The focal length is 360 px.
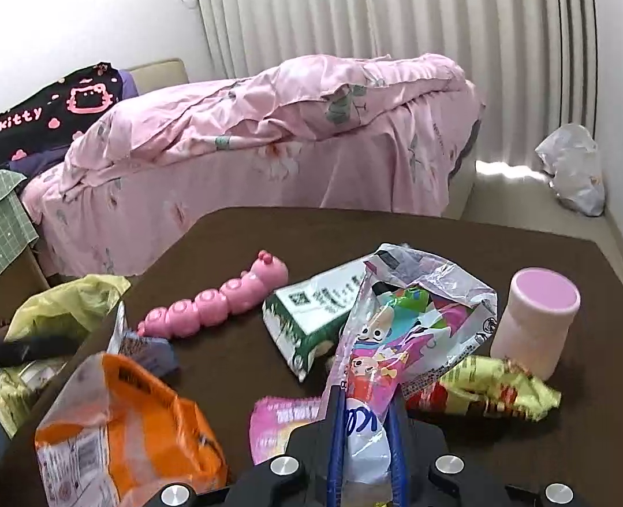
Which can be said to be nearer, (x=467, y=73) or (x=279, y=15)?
(x=467, y=73)

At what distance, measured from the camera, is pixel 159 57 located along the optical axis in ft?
7.30

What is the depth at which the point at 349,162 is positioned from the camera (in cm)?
53.3

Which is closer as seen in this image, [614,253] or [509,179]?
[614,253]

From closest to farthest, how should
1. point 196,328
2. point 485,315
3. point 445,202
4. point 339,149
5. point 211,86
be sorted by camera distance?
point 485,315 → point 196,328 → point 339,149 → point 445,202 → point 211,86

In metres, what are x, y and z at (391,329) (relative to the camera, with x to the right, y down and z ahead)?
(0.029, 0.027, 0.125)

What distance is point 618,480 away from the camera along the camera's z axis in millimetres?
118

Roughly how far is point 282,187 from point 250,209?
10.5cm

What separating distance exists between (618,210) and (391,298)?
64.40 inches

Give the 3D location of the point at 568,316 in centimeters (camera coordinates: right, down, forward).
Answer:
(15.6, 3.4, 17.5)

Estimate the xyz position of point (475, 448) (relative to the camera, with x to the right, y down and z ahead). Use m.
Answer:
(0.093, 0.111, 0.168)

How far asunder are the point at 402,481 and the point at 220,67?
3.10 meters

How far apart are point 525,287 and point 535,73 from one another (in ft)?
6.86

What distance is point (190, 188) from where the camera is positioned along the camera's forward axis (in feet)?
2.35

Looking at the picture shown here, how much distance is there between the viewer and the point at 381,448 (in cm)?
8.6

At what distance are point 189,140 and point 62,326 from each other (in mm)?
414

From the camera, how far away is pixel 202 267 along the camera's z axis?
15.20 inches

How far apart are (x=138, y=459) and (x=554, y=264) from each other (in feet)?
1.36

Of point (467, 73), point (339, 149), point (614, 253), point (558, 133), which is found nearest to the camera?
point (339, 149)

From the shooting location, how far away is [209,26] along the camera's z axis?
244.3 cm

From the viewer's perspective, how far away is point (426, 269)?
14.2 cm

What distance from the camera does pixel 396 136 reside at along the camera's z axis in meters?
0.54
